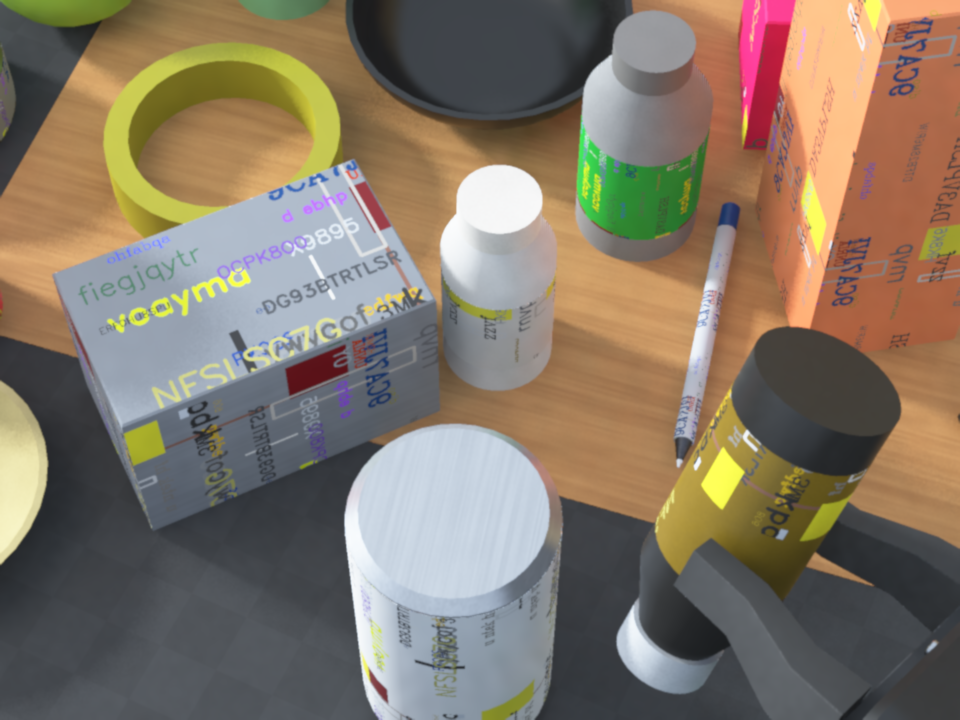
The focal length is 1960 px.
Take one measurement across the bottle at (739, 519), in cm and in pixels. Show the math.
True size ≈ 11.9 cm
Edges: (640, 678), (850, 345)
Size in the image = √((850 - 640)² + (678 - 345)²) = 394 px
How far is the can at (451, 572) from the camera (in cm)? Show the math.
True size ≈ 6.3 cm
Edges: (350, 572), (558, 572)
Size in the image = 558 - 350 = 208 px
Distance = focal length × true size / size in the image = 1960 × 6.3 / 208 = 59.4 cm
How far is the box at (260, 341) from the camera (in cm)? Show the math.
True size ≈ 10.1 cm
Edges: (208, 215), (312, 463)
Size in the image = √((312 - 208)² + (463 - 215)²) = 269 px
Distance = focal length × true size / size in the image = 1960 × 10.1 / 269 = 73.6 cm
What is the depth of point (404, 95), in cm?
79.5
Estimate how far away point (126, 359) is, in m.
0.67
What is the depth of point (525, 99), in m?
0.83
